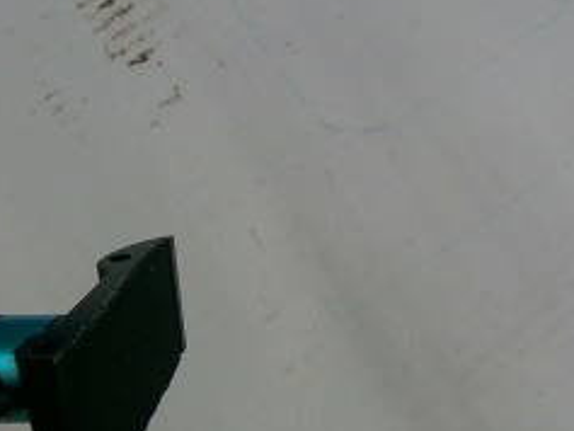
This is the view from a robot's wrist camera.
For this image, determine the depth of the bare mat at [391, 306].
The bare mat at [391, 306] sits about 25.8 centimetres away.
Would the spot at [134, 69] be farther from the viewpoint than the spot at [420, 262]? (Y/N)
Y.
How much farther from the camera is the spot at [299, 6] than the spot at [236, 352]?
It's 5.3 centimetres deeper.
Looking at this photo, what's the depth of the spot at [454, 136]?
28.0 centimetres, roughly.
